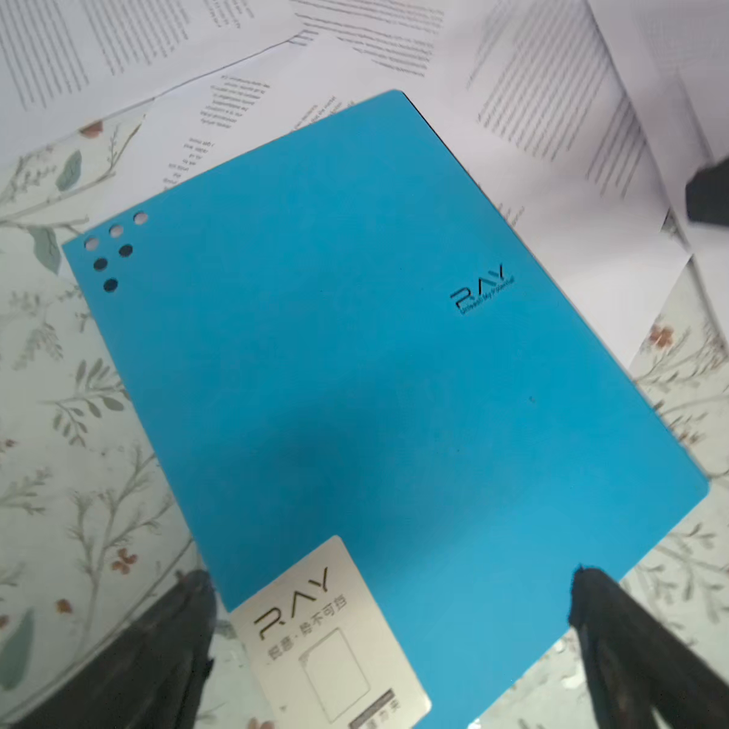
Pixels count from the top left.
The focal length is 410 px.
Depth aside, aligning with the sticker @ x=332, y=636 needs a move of 3 cm left and 10 cm down.
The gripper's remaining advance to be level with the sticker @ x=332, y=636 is 6 cm.
